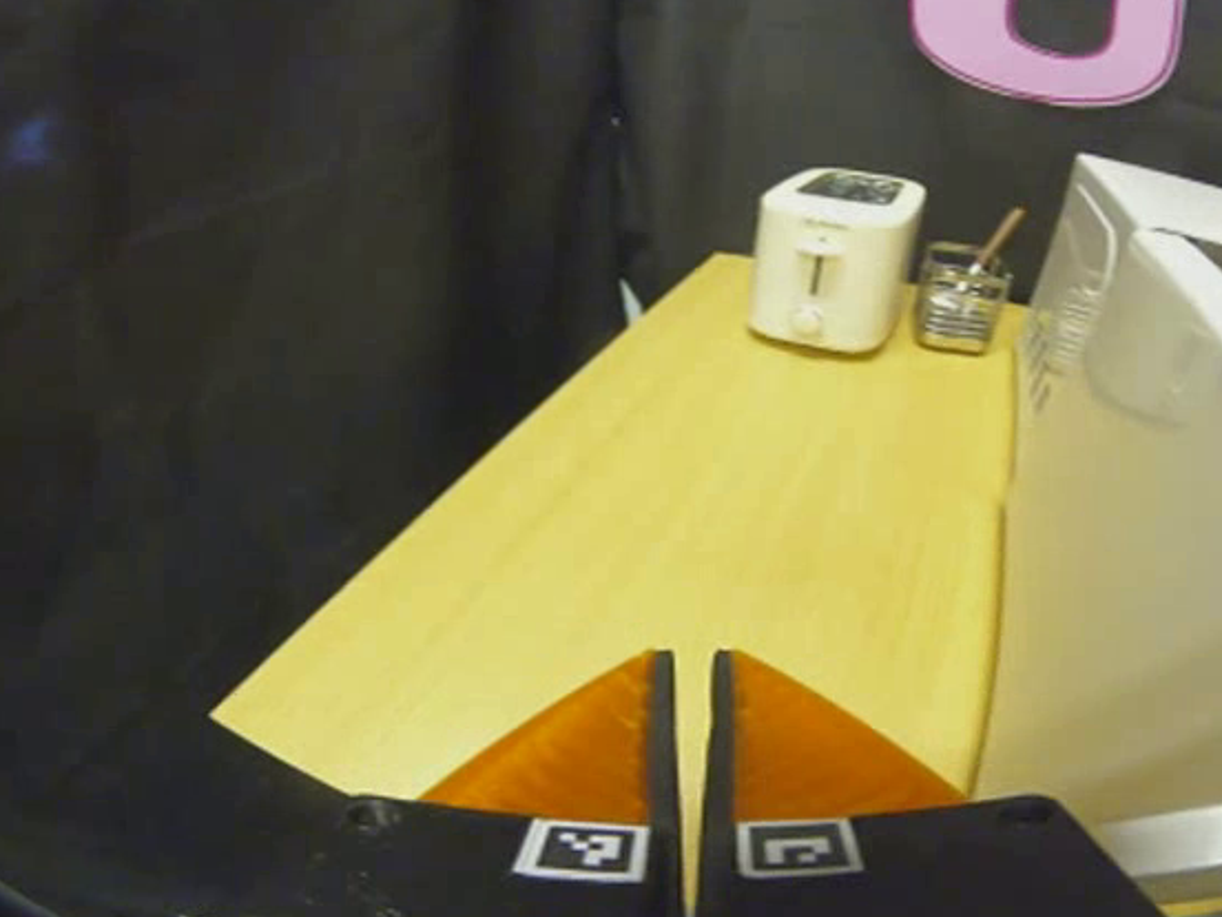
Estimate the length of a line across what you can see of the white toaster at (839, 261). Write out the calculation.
Real span ≈ 13.3 cm
Edges: (755, 247), (906, 272)
Apparent span = √((906 − 755)² + (272 − 247)²) = 153 px
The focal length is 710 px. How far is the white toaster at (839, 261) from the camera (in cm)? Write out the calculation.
Distance from the camera = focal length × real span ÷ apparent span = 710 × 13.3 ÷ 153 = 61.7 cm
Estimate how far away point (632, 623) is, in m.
0.370
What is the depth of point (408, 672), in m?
0.328
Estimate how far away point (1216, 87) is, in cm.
48.9
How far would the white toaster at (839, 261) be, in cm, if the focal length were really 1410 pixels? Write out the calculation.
Distance from the camera = focal length × real span ÷ apparent span = 1410 × 13.3 ÷ 153 = 122.6 cm
